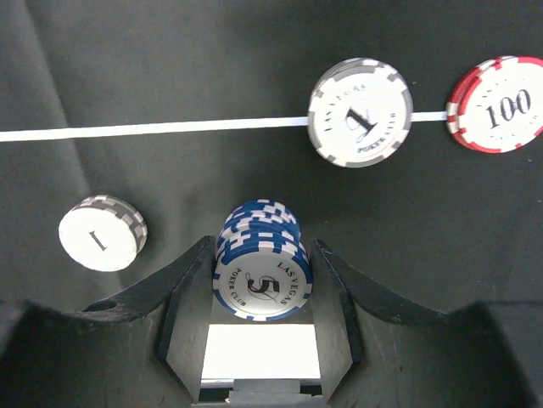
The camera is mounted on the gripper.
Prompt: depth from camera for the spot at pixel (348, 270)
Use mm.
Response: Maybe 104 millimeters.

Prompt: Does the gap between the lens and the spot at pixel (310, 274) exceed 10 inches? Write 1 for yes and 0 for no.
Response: 0

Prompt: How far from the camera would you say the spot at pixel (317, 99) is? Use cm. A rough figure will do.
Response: About 13 centimeters.

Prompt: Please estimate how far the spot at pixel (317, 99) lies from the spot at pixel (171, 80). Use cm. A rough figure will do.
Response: About 6 centimeters.

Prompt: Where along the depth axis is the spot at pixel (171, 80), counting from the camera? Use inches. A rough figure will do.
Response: 6 inches, roughly.

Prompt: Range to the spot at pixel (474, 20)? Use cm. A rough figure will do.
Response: 13 centimeters, roughly.

